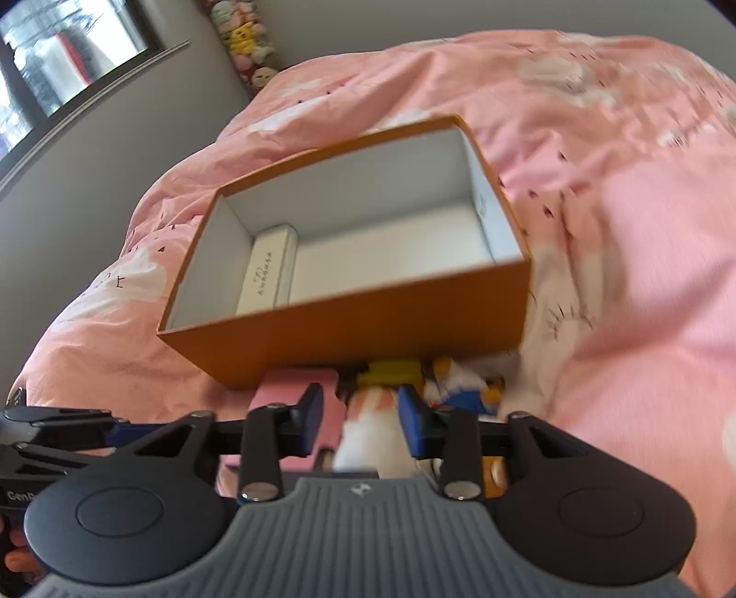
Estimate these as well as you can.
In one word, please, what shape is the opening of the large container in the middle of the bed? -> Rectangular
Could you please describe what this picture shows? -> A black and grey gripper is in front of a bed with rumpled pink patterned bedding, on which there is an open box holding a slim white item, with several small colourful objects just in front of it.
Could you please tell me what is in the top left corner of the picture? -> It is a window with a dark frame.
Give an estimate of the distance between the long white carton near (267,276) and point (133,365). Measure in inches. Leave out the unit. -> 6.8
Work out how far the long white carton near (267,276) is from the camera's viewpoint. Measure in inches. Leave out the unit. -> 14.5
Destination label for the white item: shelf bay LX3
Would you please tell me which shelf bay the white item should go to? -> Shelf bay LX3
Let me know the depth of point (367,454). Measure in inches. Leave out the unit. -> 8.1
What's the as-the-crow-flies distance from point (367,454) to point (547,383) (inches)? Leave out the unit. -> 6.0
